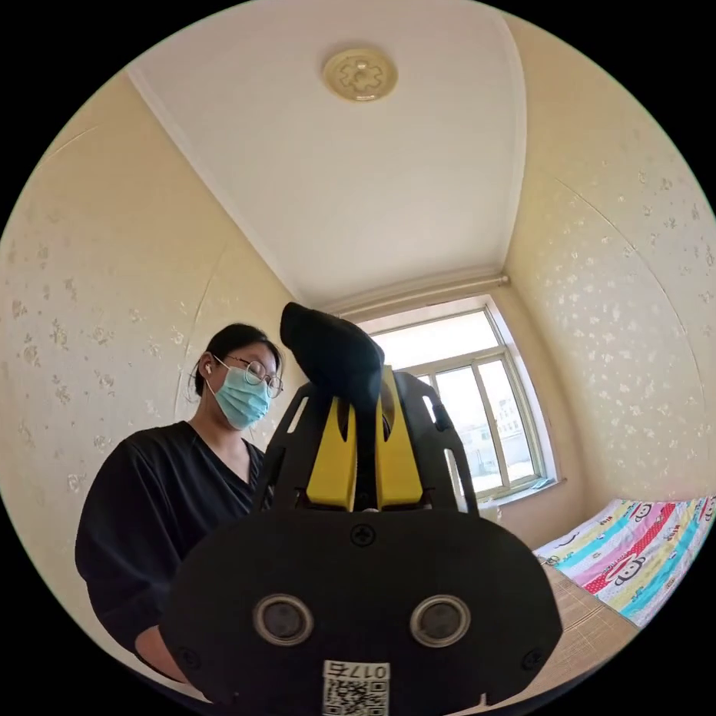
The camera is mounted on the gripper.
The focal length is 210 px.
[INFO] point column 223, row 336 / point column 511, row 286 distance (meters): 2.51
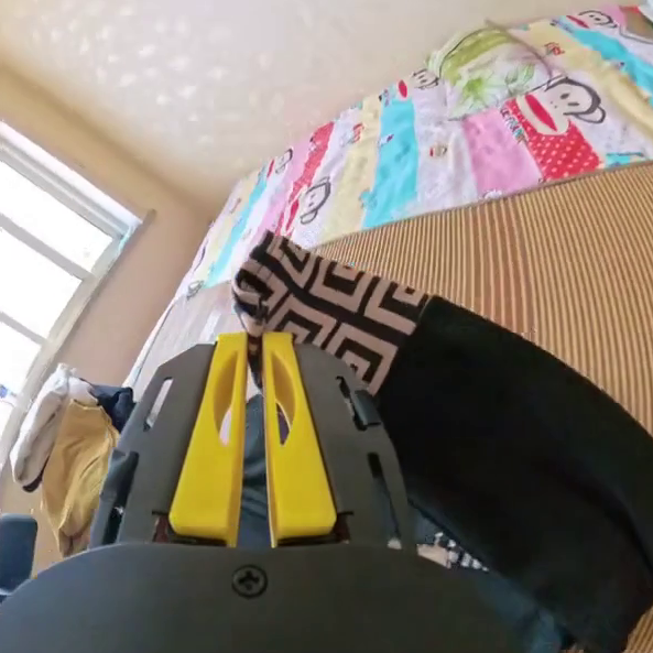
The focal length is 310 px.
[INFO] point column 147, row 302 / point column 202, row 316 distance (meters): 0.77
